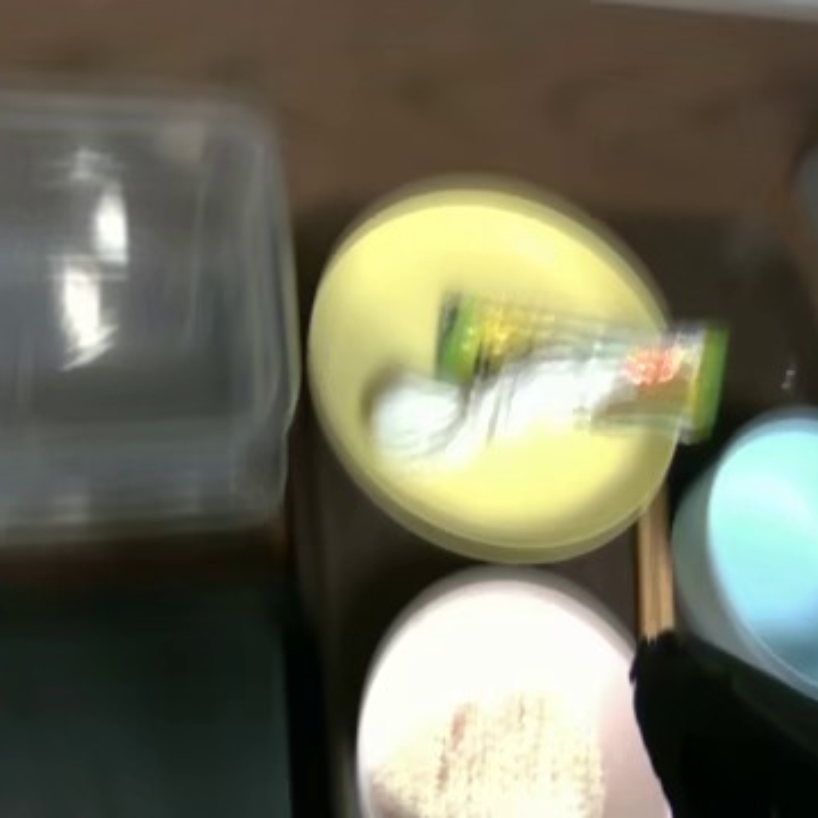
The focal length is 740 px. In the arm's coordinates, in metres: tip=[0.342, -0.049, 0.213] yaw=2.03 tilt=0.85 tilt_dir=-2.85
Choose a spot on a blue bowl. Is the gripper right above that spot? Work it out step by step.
Blue bowl: at (816, 566)
Spot straight below the gripper: (203, 691)
Error right in the image ≈ 0.293 m
Error up in the image ≈ 0.058 m
Image right, in the arm's axes = (cos(yaw), sin(yaw)) = (cos(2.03), sin(2.03)) = (-0.443, 0.896)
Image up, in the arm's axes = (-sin(yaw), cos(yaw)) = (-0.896, -0.443)
Move = error right × image right + error up × image up = 0.293 × (-0.443, 0.896) + 0.058 × (-0.896, -0.443) = (-0.182, 0.237) m
New position = tip + move = (0.342, -0.049) + (-0.182, 0.237) = (0.160, 0.188) m
Distance to move = √((-0.182)² + 0.237²) = 0.299 m
Lined up (within 0.02 m)? 0.299 ≥ 0.02, so no
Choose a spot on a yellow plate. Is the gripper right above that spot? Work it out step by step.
Yellow plate: at (494, 239)
Spot straight below the gripper: (203, 691)
Error right in the image ≈ 0.137 m
Error up in the image ≈ 0.221 m
Image right, in the arm's axes = (cos(yaw), sin(yaw)) = (cos(2.03), sin(2.03)) = (-0.443, 0.896)
Image up, in the arm's axes = (-sin(yaw), cos(yaw)) = (-0.896, -0.443)
Move = error right × image right + error up × image up = 0.137 × (-0.443, 0.896) + 0.221 × (-0.896, -0.443) = (-0.259, 0.025) m
New position = tip + move = (0.342, -0.049) + (-0.259, 0.025) = (0.083, -0.024) m
Distance to move = √((-0.259)² + 0.025²) = 0.260 m
Lined up (within 0.02 m)? 0.260 ≥ 0.02, so no
